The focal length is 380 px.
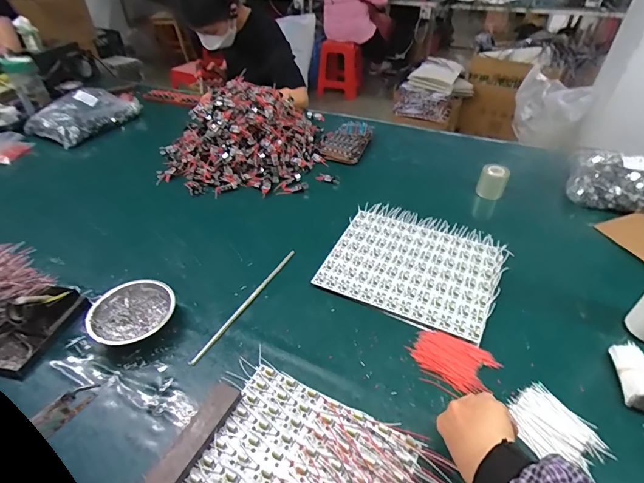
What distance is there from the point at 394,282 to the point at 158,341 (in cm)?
41.8

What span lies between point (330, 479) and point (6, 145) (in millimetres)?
1641

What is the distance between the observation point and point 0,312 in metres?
0.635

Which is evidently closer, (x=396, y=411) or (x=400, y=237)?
(x=396, y=411)

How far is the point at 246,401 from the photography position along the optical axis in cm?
52.8

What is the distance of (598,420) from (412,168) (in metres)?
0.697

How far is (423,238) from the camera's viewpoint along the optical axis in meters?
0.775

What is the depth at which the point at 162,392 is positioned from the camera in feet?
1.792

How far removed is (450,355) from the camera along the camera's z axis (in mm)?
569

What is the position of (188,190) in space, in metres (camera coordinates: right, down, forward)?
(-0.355, -0.136, 0.994)

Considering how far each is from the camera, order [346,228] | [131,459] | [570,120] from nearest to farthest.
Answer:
[131,459]
[346,228]
[570,120]

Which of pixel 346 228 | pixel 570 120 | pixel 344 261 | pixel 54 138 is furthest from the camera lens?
pixel 570 120

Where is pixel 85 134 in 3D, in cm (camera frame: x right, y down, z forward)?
(-87.2, -39.6, 138.5)

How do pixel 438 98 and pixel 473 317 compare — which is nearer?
pixel 473 317

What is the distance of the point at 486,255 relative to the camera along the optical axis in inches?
29.01

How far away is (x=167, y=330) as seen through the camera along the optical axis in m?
0.638

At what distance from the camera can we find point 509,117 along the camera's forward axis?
2.543 metres

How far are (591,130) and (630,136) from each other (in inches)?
6.91

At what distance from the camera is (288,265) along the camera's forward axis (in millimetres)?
733

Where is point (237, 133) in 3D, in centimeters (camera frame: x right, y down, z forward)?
(-22.7, -29.2, 101.4)

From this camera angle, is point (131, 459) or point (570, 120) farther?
point (570, 120)

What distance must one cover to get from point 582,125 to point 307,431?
2.347 metres

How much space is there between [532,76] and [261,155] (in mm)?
1848
